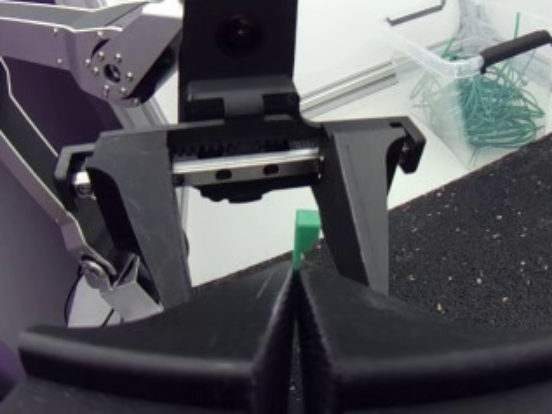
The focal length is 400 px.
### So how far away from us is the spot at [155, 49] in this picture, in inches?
8.8 in

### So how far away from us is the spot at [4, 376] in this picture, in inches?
48.9 in

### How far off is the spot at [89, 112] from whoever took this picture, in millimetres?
1979 mm

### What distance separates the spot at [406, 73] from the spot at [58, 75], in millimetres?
1832 mm

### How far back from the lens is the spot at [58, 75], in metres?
1.737 m

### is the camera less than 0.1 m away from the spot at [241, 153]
no

